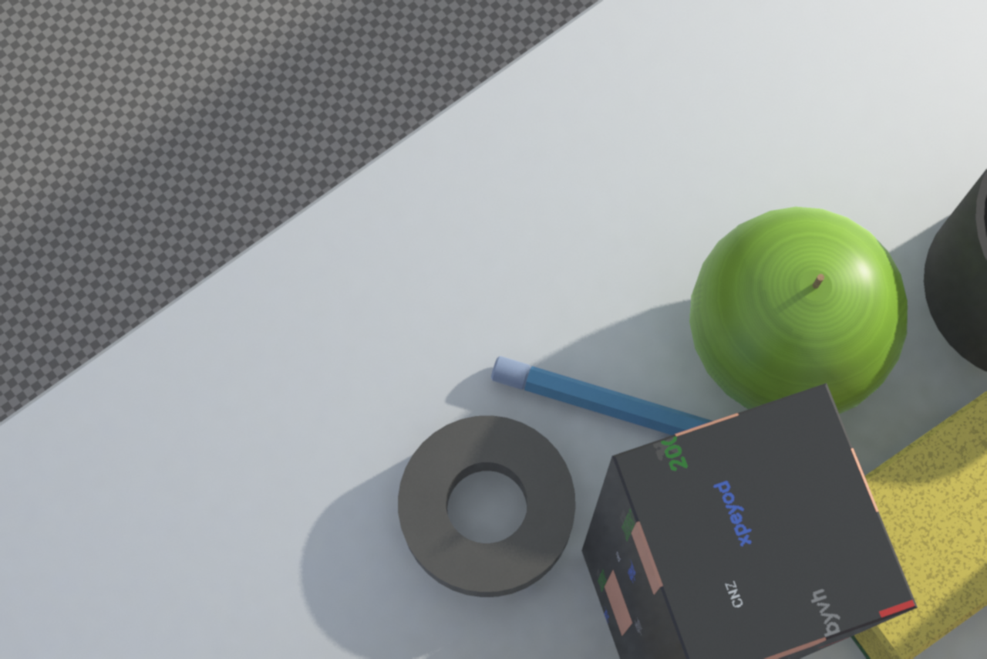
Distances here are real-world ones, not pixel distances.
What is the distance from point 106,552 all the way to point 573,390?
0.198 meters

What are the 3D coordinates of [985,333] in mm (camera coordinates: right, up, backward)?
(192, -2, -642)

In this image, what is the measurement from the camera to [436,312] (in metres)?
0.682

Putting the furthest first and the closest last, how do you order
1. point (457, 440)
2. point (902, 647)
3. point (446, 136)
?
point (446, 136)
point (457, 440)
point (902, 647)

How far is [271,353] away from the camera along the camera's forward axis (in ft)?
2.224

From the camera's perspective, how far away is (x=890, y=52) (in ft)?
2.336

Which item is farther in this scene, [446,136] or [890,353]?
[446,136]

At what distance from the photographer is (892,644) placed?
0.604 m

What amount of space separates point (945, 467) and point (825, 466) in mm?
176

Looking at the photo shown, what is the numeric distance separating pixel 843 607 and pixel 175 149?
1261mm

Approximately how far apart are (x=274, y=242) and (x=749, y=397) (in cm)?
21.0

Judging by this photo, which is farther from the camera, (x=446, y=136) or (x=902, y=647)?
(x=446, y=136)

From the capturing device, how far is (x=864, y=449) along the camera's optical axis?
665 millimetres

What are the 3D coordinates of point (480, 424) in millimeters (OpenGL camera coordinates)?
(-5, -38, -650)

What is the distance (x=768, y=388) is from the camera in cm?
61.4

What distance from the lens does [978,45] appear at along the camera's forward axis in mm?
713

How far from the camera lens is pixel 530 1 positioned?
1659mm

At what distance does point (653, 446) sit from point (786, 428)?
38 millimetres

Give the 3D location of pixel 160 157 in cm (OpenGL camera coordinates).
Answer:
(-32.7, 17.0, -161.7)

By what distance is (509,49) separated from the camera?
1645 millimetres

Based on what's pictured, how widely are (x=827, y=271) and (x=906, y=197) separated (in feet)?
0.355

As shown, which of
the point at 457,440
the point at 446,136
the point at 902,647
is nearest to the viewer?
the point at 902,647
